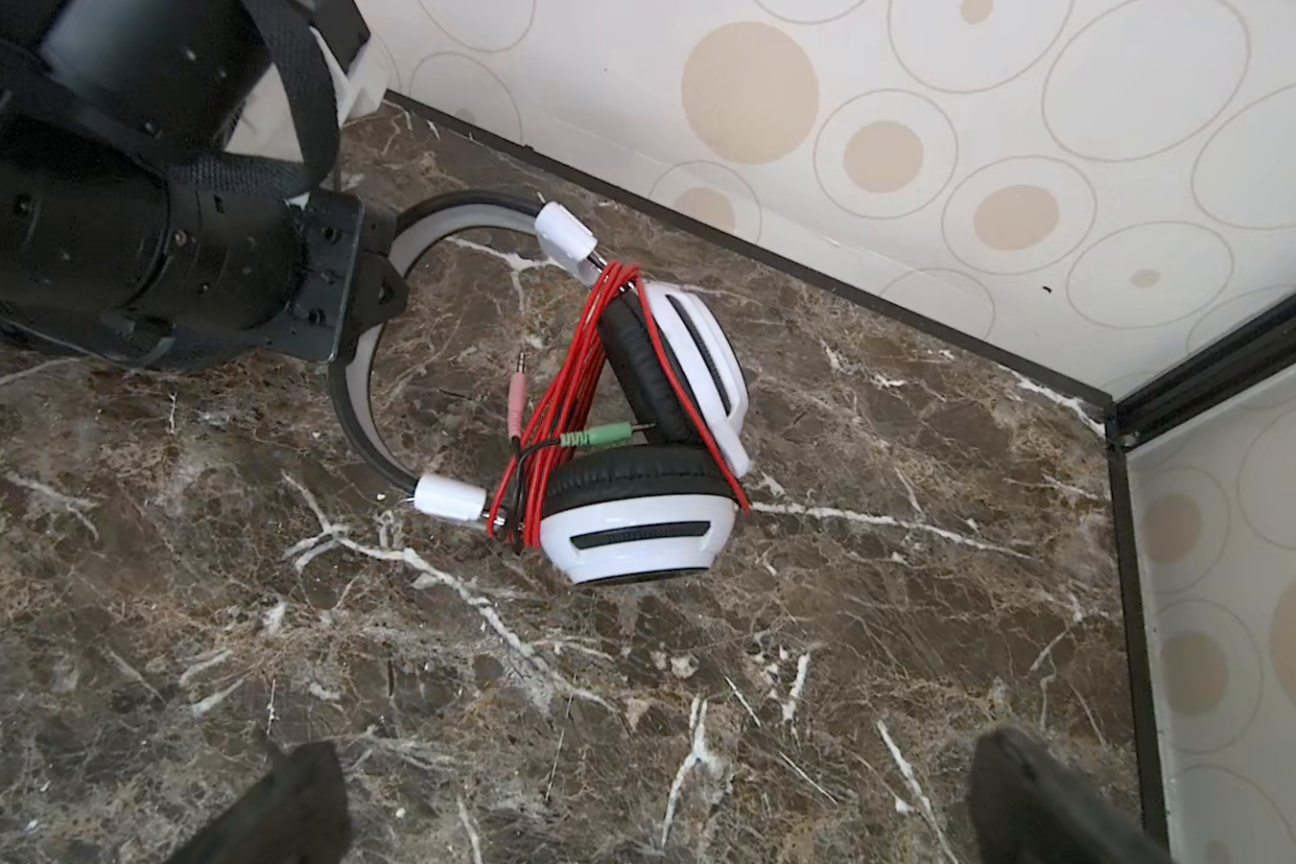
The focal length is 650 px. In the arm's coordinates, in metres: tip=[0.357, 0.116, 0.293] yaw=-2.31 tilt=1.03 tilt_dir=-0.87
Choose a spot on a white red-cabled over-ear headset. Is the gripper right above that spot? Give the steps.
White red-cabled over-ear headset: at (642, 529)
Where the gripper would land: (537, 808)
Offset right in the image ≈ 0.031 m
Offset up in the image ≈ 0.098 m
Image right, in the arm's axes = (cos(yaw), sin(yaw)) = (cos(-2.31), sin(-2.31)) = (-0.674, -0.739)
Image up, in the arm's axes = (-sin(yaw), cos(yaw)) = (0.739, -0.674)
Move = offset right × image right + offset up × image up = 0.031 × (-0.674, -0.739) + 0.098 × (0.739, -0.674) = (0.052, -0.089) m
New position = tip + move = (0.357, 0.116) + (0.052, -0.089) = (0.409, 0.027) m
Distance to move = √(0.052² + (-0.089)²) = 0.103 m
Lined up (within 0.02 m)? 0.103 ≥ 0.02, so no
